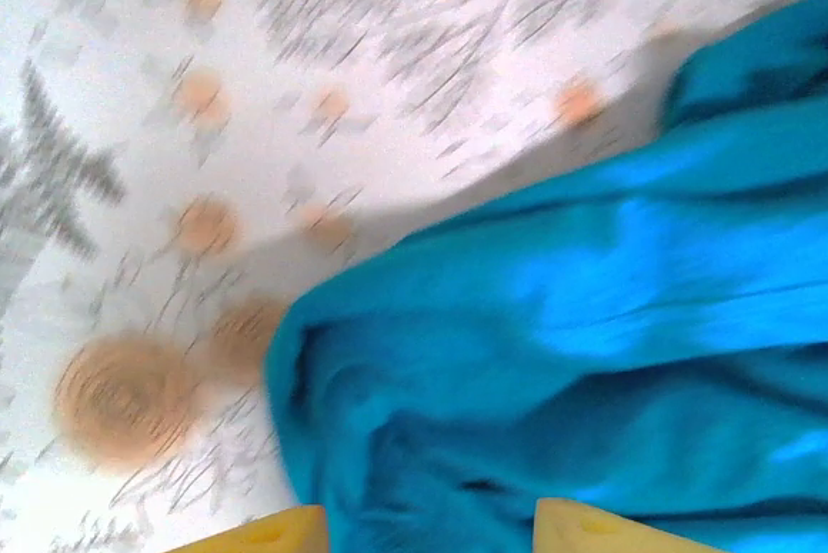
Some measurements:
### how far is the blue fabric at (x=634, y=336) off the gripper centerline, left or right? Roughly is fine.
Looks like 7 centimeters to the right.

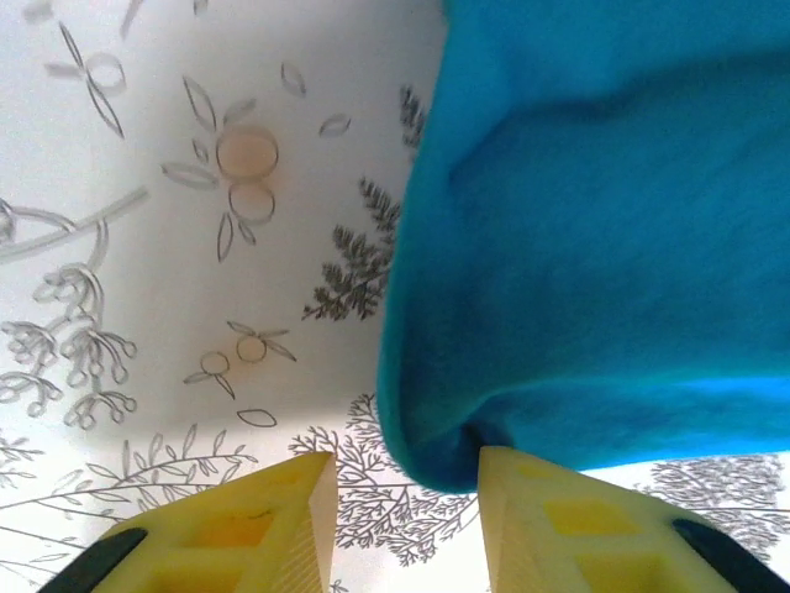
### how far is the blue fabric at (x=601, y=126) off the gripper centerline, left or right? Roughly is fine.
Looks like 4 centimeters to the right.

